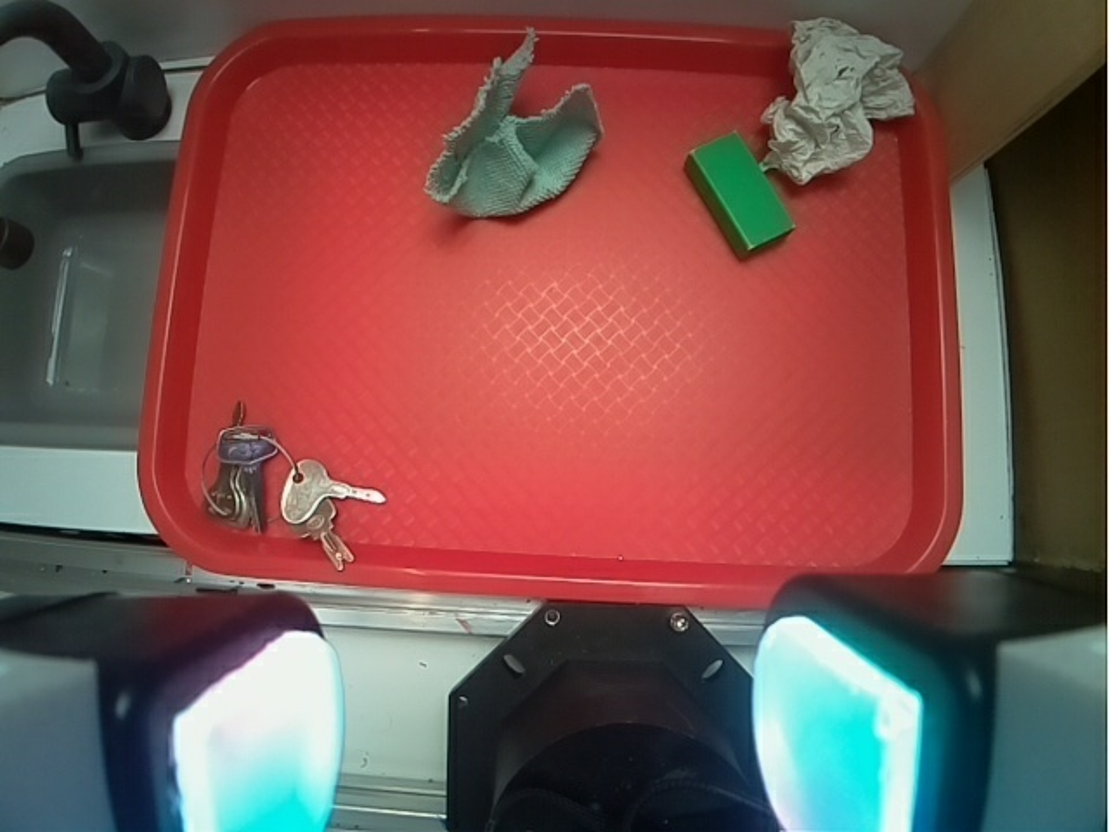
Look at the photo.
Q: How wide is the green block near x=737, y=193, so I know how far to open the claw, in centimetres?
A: Approximately 3.7 cm
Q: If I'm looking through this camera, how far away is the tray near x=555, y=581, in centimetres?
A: Approximately 27.9 cm
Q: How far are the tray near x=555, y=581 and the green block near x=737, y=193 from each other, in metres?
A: Approximately 0.224 m
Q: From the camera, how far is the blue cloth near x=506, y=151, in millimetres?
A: Approximately 291 mm
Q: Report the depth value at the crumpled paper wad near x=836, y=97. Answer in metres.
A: Approximately 0.284 m
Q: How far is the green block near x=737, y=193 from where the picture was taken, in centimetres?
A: Approximately 30.0 cm
